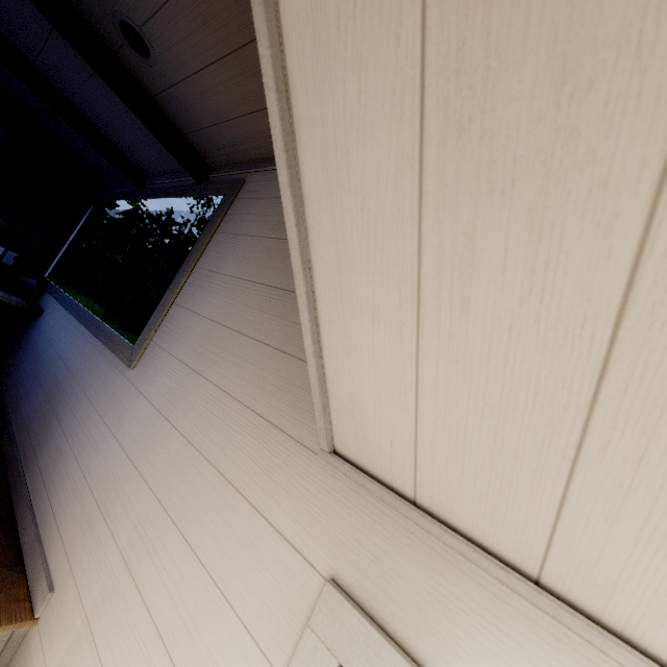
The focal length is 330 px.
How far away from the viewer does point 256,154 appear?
1.80 meters

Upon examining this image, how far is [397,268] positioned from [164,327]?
4.93 feet

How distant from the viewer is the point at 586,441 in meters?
0.42

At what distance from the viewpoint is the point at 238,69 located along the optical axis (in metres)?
1.37

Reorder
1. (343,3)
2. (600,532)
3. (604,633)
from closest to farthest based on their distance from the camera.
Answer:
(343,3)
(600,532)
(604,633)

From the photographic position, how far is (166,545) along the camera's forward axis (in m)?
1.08

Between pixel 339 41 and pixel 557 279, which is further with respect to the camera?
pixel 339 41

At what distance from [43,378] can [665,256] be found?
310 centimetres

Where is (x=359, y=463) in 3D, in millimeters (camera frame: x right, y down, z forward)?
(62, 316, 812)

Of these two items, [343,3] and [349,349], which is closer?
[343,3]

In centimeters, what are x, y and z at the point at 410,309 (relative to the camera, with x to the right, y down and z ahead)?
(12, -4, 53)

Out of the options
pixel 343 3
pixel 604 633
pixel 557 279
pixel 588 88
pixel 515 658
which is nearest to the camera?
pixel 588 88

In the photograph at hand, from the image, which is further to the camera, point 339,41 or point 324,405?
point 324,405

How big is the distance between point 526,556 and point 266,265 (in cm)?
124

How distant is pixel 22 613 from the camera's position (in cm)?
126

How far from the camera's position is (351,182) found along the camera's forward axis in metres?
0.51

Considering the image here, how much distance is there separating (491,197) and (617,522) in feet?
1.47

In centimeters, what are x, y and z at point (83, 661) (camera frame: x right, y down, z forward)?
(-80, 105, 107)

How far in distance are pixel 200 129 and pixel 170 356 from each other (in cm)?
130

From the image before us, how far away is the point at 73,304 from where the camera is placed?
2.56 meters

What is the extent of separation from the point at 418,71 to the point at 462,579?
828 mm

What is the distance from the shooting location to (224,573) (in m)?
0.92

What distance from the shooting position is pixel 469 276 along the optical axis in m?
0.44
